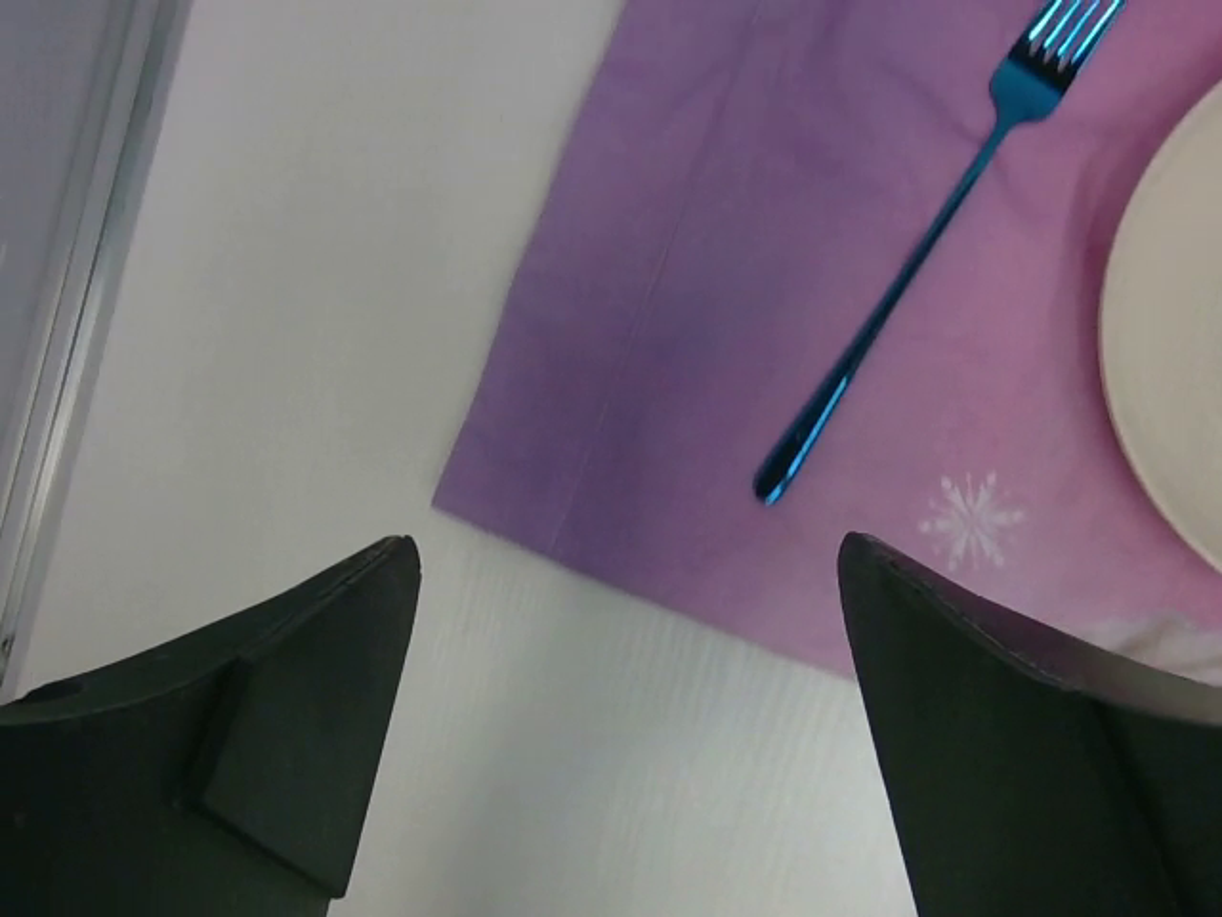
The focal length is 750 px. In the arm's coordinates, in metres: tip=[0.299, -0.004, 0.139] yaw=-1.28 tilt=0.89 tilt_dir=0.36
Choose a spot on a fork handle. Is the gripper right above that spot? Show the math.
Fork handle: pixel (791, 449)
Spot straight below the gripper: (657, 518)
Gap right in the picture ≈ 0.047 m
Gap up in the picture ≈ 0.025 m
Picture right, in the arm's axes = (cos(yaw), sin(yaw)) = (cos(-1.28), sin(-1.28)) = (0.287, -0.958)
Picture up, in the arm's axes = (-sin(yaw), cos(yaw)) = (0.958, 0.287)
Move = gap right · picture right + gap up · picture up = 0.047 · (0.287, -0.958) + 0.025 · (0.958, 0.287) = (0.037, -0.038) m
Target = tip + move = (0.299, -0.004) + (0.037, -0.038) = (0.336, -0.042) m
Distance to move = √(0.037² + (-0.038)²) = 0.053 m
Lined up (within 0.02 m)? 0.053 ≥ 0.02, so no
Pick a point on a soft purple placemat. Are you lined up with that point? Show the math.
Soft purple placemat: pixel (766, 148)
Spot straight below the gripper: (657, 518)
Gap right in the picture ≈ 0.039 m
Gap up in the picture ≈ 0.131 m
Picture right, in the arm's axes = (cos(yaw), sin(yaw)) = (cos(-1.28), sin(-1.28)) = (0.287, -0.958)
Picture up, in the arm's axes = (-sin(yaw), cos(yaw)) = (0.958, 0.287)
Move = gap right · picture right + gap up · picture up = 0.039 · (0.287, -0.958) + 0.131 · (0.958, 0.287) = (0.137, 0.000) m
Target = tip + move = (0.299, -0.004) + (0.137, 0.000) = (0.436, -0.004) m
Distance to move = √(0.137² + 0.000²) = 0.137 m
Lined up (within 0.02 m)? 0.137 ≥ 0.02, so no
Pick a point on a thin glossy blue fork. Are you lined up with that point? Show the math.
Thin glossy blue fork: pixel (1058, 42)
Spot straight below the gripper: (657, 518)
Gap right in the picture ≈ 0.136 m
Gap up in the picture ≈ 0.162 m
Picture right, in the arm's axes = (cos(yaw), sin(yaw)) = (cos(-1.28), sin(-1.28)) = (0.287, -0.958)
Picture up, in the arm's axes = (-sin(yaw), cos(yaw)) = (0.958, 0.287)
Move = gap right · picture right + gap up · picture up = 0.136 · (0.287, -0.958) + 0.162 · (0.958, 0.287) = (0.194, -0.084) m
Target = tip + move = (0.299, -0.004) + (0.194, -0.084) = (0.493, -0.088) m
Distance to move = √(0.194² + (-0.084)²) = 0.211 m
Lined up (within 0.02 m)? 0.211 ≥ 0.02, so no
